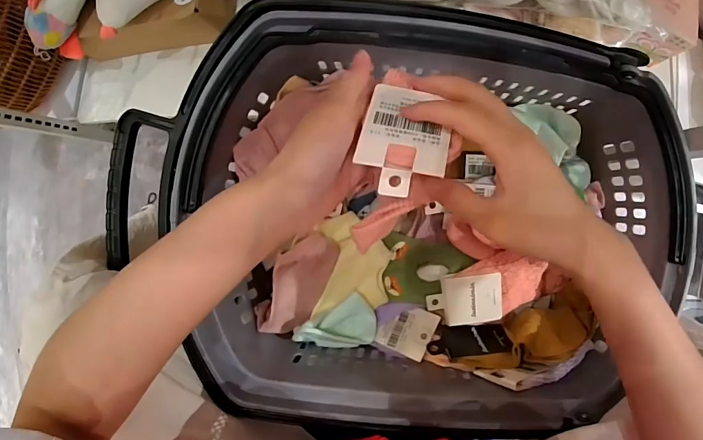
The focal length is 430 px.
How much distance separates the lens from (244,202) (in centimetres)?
23.6

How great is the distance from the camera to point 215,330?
37.2 cm

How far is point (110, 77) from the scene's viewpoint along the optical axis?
61.4 cm

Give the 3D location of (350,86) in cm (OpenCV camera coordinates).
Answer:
(-0.2, -7.9, 24.3)

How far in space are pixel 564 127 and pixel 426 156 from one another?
0.264 metres

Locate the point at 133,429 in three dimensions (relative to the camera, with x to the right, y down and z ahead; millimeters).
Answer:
(-178, 154, 271)

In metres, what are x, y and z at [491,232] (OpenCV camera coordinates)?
(0.077, 0.006, 0.225)

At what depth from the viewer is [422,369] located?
16.43 inches

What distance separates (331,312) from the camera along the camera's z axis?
0.439 m

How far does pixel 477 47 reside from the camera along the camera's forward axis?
33.1 centimetres

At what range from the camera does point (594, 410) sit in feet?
1.086

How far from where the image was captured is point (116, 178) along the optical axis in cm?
36.1

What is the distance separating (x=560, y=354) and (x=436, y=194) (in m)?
0.252

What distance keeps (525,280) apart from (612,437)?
0.199 meters

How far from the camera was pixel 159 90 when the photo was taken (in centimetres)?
62.8

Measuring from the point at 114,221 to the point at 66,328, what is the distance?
0.581 feet
